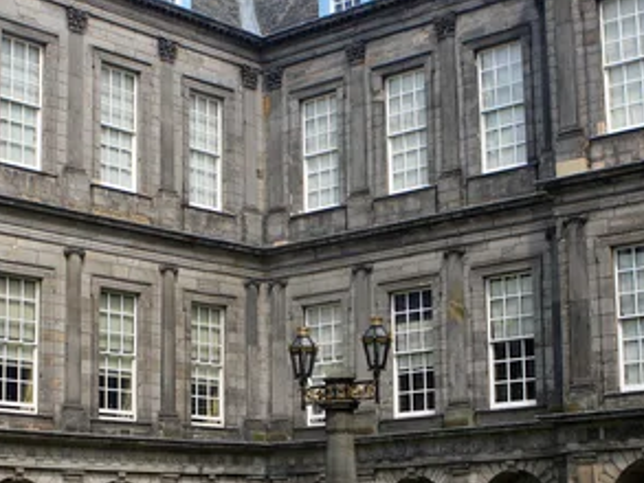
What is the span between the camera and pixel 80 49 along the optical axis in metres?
32.9

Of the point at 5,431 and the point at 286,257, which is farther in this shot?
the point at 286,257

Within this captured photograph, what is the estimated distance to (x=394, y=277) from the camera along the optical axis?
33716 millimetres

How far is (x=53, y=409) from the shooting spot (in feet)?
102

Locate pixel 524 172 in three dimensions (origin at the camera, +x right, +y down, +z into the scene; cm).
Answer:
(420, -143, 3185)

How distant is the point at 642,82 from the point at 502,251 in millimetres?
4641

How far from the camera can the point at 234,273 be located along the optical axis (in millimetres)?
35525

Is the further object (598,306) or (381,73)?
(381,73)

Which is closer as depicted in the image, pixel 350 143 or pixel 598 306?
pixel 598 306

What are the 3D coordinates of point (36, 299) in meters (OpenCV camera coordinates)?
(-5.92, 1.20, 31.34)

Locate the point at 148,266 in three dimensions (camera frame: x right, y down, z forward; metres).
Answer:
(-3.83, 0.56, 33.51)

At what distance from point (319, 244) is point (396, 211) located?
215 centimetres

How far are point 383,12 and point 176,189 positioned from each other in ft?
20.3

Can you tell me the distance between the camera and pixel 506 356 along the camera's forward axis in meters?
31.8

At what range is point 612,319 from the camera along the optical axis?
29192 millimetres

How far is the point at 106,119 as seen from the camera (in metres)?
33.4

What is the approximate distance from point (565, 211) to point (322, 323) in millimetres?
7408

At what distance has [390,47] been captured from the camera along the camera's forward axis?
3469cm

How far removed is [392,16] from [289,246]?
5786mm

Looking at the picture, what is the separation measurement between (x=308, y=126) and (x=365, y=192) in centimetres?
269

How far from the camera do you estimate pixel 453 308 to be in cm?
3244
